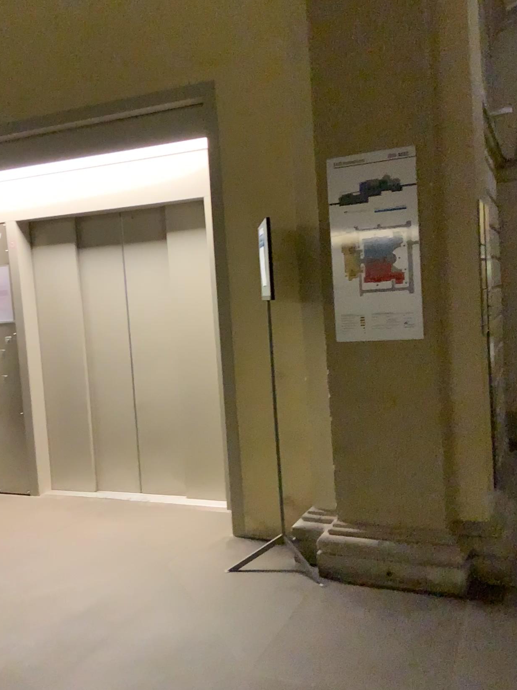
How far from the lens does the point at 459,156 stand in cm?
326

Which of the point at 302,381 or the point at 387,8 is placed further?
the point at 302,381

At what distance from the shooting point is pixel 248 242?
3838mm

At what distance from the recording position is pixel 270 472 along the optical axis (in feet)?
13.0

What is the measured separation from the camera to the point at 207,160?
158 inches

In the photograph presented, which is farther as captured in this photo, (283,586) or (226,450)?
(226,450)

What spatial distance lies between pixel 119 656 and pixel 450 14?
320 cm

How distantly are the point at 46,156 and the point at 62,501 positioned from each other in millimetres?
2468

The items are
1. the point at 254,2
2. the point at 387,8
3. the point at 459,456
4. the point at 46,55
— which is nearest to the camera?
the point at 387,8

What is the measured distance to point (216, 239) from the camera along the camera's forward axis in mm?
3926

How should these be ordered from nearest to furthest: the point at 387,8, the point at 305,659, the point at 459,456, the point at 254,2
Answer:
the point at 305,659 → the point at 387,8 → the point at 459,456 → the point at 254,2

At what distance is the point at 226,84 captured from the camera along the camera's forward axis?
3.83 metres

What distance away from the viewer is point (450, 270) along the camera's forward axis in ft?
10.8

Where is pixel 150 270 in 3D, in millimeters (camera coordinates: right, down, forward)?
(-779, -537, 4816)

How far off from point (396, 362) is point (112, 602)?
1.79 metres

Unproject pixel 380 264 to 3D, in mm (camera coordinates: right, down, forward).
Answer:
(593, -390, 3245)

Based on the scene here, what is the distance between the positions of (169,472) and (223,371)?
1.30 meters

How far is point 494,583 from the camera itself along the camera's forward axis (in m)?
3.12

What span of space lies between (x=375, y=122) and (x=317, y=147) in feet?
0.99

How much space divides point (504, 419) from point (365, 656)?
58.8 inches

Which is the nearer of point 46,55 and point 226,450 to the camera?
point 226,450

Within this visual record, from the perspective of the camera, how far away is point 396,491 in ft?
11.0

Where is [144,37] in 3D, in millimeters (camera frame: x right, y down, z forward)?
(-691, -1865, 4002)
